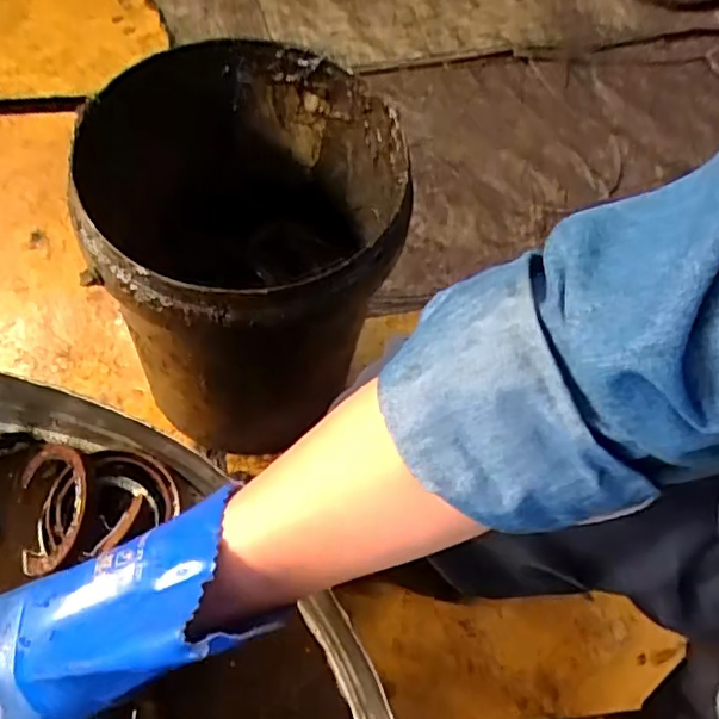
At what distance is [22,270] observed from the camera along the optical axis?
2.919ft

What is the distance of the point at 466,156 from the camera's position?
0.945 m

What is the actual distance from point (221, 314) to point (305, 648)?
0.258 meters

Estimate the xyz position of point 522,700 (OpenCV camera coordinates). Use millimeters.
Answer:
(170, 356, 713)

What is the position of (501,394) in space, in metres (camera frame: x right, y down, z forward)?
(0.054, 0.014, 0.275)

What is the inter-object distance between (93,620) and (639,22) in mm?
1132

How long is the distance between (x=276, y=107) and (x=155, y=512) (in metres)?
0.411

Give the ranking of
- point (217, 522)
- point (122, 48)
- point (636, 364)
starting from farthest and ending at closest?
point (122, 48), point (217, 522), point (636, 364)

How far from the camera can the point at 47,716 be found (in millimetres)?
295

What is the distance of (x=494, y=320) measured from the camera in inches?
11.14

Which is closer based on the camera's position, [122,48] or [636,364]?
[636,364]

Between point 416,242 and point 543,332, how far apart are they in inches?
26.50

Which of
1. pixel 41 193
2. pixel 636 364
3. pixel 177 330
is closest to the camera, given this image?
pixel 636 364

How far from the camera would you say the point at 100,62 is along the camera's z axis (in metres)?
1.036

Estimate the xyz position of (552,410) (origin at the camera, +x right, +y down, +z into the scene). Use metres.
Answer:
(0.072, 0.020, 0.270)

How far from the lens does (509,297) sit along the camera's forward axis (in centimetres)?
28.3

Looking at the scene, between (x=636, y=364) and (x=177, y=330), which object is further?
(x=177, y=330)

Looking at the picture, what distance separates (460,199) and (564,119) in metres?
0.212

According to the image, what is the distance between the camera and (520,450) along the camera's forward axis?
10.91 inches

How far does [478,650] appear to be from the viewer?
2.322 feet

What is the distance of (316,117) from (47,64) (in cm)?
57.2

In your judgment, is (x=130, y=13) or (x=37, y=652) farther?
(x=130, y=13)

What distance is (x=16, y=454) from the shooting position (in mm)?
467
